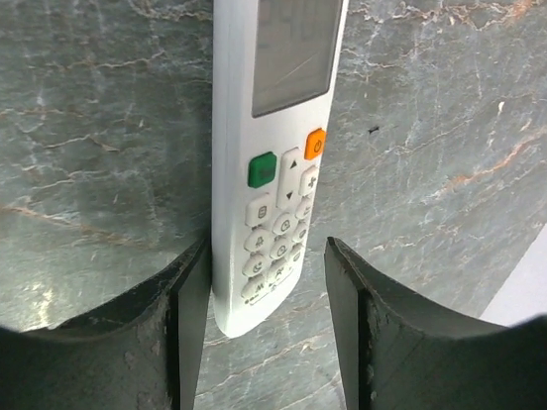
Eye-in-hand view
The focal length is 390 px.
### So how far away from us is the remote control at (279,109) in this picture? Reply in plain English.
About 11 cm from the camera.

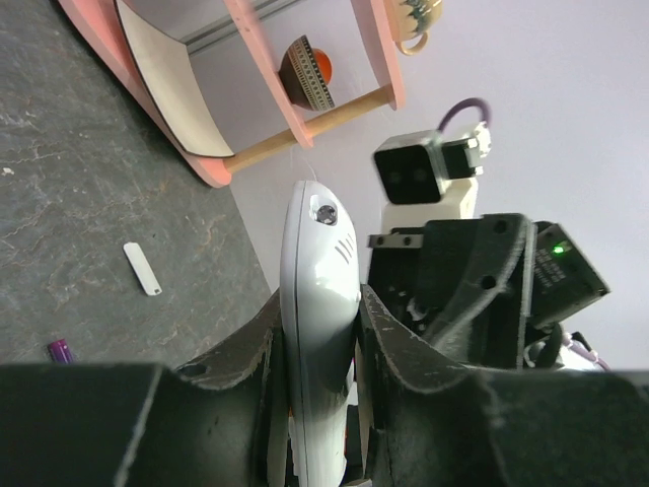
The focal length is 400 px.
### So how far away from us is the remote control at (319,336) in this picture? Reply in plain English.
About 9 cm from the camera.

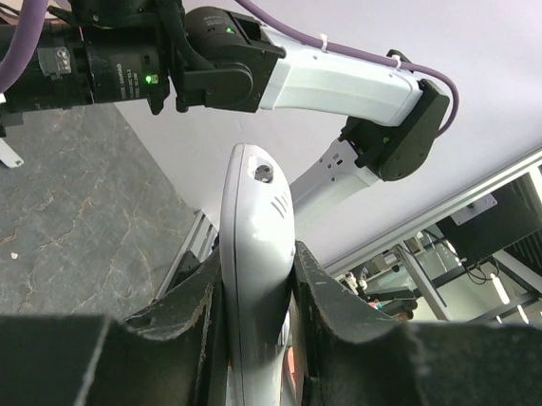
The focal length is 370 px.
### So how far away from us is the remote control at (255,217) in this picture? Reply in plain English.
About 9 cm from the camera.

